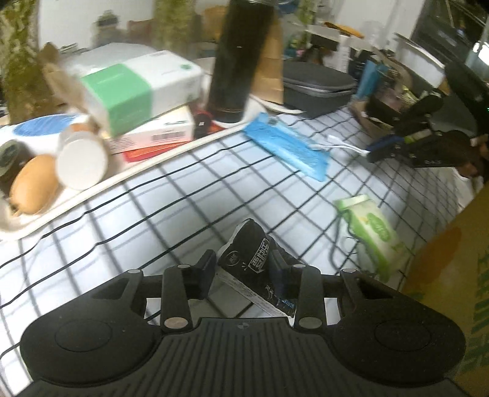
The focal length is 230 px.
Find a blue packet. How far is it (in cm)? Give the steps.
Position in the image: (275, 137)
Opposite edges: (252, 121), (326, 168)
Size in the image = sqrt((326 - 252)**2 + (168 - 121)**2) = 88 px
Real size ~ 12.5 cm
Depth = focal length * real size / size in the image = 230 * 12.5 / 88 = 32.7 cm
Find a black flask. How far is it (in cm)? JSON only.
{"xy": [248, 20], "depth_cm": 21.3}
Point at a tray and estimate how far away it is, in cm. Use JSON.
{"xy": [119, 171], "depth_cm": 22.1}
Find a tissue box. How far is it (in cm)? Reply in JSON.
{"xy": [130, 92], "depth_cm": 18.9}
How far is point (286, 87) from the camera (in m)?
0.36
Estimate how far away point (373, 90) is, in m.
0.53
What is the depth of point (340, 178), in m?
0.31
